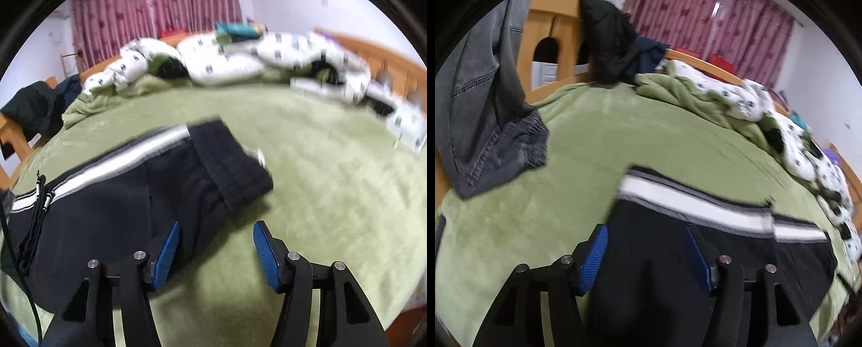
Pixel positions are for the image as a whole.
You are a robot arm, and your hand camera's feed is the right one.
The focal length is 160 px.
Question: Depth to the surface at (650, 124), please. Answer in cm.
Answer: around 43.5 centimeters

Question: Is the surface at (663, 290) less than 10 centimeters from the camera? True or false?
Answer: false

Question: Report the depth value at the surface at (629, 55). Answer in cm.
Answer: around 54.7 centimeters

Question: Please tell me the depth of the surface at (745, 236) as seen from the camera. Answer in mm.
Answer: around 215 millimeters

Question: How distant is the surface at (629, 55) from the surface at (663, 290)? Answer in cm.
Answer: around 79.2 centimeters

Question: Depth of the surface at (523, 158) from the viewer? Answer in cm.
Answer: around 19.6 centimeters

